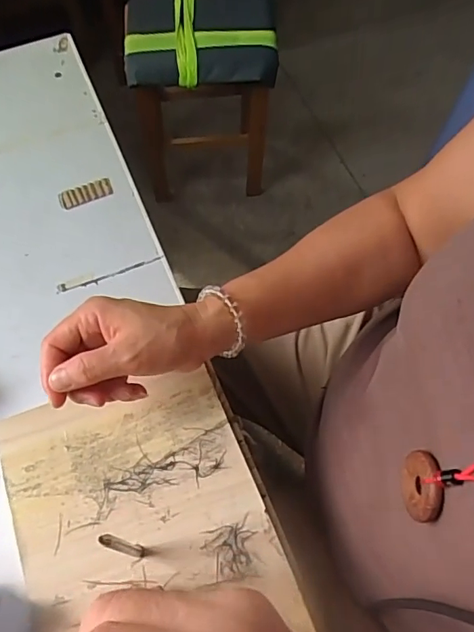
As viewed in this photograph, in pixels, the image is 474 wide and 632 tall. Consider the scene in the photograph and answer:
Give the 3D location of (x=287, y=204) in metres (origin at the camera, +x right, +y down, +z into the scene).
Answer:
(0.141, -0.315, 1.410)

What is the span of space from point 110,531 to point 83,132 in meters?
0.435

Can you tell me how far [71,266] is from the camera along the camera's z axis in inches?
19.33

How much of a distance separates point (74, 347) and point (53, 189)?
0.266 meters

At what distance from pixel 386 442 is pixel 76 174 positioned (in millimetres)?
429

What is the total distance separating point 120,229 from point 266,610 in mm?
437

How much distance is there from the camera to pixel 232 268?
134.5 cm

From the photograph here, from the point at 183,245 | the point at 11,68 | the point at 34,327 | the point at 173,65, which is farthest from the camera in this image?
the point at 183,245

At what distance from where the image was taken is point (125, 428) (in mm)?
404

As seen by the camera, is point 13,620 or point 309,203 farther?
point 309,203

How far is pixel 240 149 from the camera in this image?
1.317 meters

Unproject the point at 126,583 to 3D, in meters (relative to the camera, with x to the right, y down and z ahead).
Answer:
(-0.082, 0.198, 0.355)

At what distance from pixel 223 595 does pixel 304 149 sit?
1470 millimetres

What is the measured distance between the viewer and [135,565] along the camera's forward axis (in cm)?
36.1

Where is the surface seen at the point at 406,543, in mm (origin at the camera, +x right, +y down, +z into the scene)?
(106, 142, 310)

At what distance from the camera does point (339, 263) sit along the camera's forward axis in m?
0.394

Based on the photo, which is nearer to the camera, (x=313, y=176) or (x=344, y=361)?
(x=344, y=361)

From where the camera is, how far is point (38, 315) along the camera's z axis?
469 mm

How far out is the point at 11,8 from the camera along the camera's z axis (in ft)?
4.411

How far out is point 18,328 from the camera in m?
0.462

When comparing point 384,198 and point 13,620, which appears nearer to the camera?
point 13,620

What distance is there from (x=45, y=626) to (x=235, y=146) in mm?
1189

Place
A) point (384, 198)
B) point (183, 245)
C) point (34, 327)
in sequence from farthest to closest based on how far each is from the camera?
point (183, 245) > point (34, 327) > point (384, 198)
